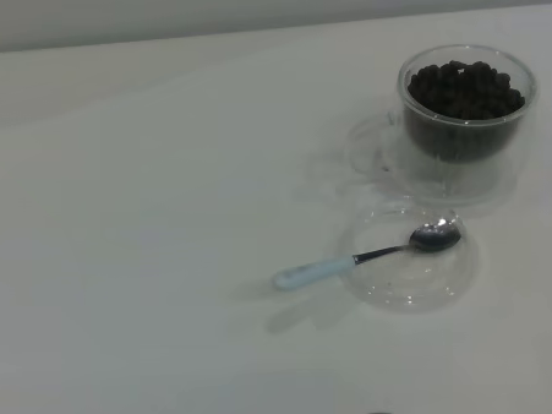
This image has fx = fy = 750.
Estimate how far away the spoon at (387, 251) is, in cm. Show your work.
True size ≈ 13.2 cm
Edges: (277, 288), (458, 228)
Size in pixels = √((458 − 277)² + (288 − 228)²) = 191 px
Distance from the camera = focal length × true size / size in pixels = 750 × 13.2 / 191 = 51.8 cm
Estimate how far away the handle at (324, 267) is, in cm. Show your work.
True size ≈ 5.7 cm
Edges: (275, 284), (354, 258)
Size in pixels = √((354 − 275)² + (284 − 258)²) = 83 px
Distance from the camera = focal length × true size / size in pixels = 750 × 5.7 / 83 = 51.5 cm
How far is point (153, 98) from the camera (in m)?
0.62
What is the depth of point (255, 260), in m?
0.50
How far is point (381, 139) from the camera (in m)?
0.57
